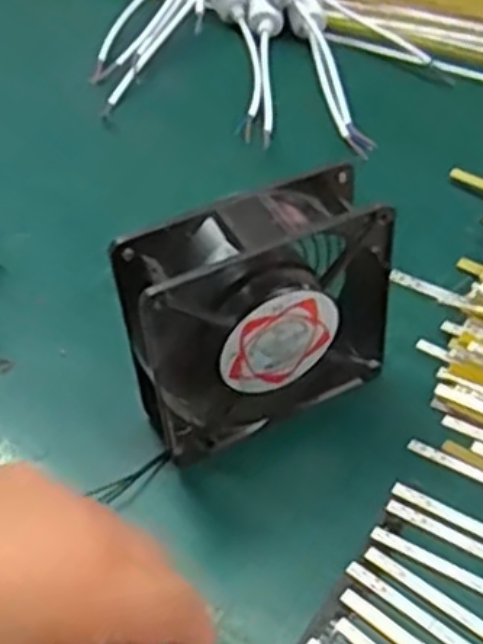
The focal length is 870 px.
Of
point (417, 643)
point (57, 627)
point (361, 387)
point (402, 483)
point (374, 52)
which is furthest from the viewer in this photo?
point (374, 52)

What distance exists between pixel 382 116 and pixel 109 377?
289 mm

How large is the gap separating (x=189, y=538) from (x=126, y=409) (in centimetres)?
8.1

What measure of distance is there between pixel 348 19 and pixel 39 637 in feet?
1.886

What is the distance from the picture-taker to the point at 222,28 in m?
0.691

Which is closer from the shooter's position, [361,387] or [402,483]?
[402,483]

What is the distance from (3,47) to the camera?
0.724 metres

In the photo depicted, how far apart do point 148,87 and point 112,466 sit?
333mm

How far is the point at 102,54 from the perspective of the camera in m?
0.692

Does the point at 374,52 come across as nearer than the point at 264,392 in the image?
No

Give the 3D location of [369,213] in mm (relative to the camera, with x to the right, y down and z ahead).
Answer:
(55, -47, 374)

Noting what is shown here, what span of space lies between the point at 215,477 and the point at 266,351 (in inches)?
2.79

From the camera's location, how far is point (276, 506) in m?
0.414

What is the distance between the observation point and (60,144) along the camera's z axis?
0.631 meters

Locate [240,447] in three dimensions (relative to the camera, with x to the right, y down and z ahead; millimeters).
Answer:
(0, 62, 435)

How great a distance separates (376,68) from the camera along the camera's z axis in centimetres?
66.4

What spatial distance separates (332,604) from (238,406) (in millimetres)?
99

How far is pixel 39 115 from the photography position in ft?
2.145

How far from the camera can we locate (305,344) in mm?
410

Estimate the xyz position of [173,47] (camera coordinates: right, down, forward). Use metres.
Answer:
(-0.052, -0.213, 0.675)

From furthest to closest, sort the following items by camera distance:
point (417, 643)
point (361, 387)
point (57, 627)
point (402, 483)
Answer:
1. point (361, 387)
2. point (402, 483)
3. point (417, 643)
4. point (57, 627)

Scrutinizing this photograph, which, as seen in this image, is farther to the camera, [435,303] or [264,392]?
[435,303]

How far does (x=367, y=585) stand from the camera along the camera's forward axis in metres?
0.380
